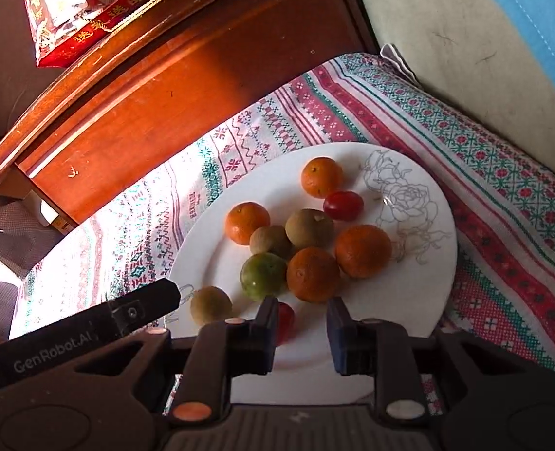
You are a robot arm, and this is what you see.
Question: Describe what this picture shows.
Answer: A black robot gripper reaches over a white plate holding small round items in orange, red, green and brown, set on a patterned cloth.

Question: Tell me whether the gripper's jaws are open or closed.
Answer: The gripper's jaws are open.

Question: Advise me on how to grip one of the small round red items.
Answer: Gently, with a light squeeze.

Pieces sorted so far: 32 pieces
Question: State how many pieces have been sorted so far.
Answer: 32 pieces

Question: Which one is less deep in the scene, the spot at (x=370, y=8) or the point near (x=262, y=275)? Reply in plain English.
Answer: The point near (x=262, y=275) sits closer.

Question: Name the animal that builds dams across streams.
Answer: The beaver

